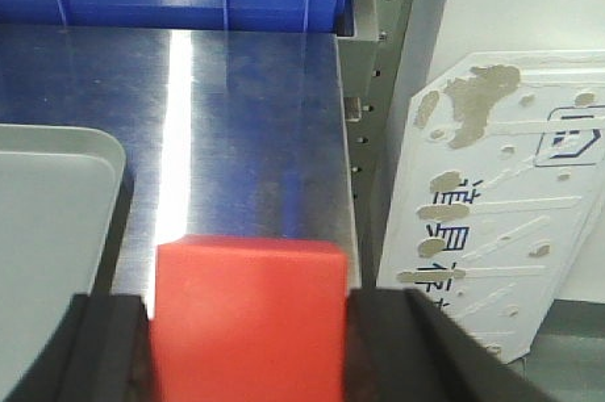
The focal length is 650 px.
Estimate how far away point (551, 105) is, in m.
0.84
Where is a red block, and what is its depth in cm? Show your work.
Pixel: (249, 309)
Edges: (152, 340), (343, 347)
Span in pixels = √((343 - 152)² + (347 - 340)²) = 191 px
True span ≈ 3.2 cm
Depth = focal length × true span / span in pixels = 650 × 3.2 / 191 = 10.9 cm
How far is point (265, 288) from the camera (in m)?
0.11
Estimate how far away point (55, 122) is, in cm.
45.4
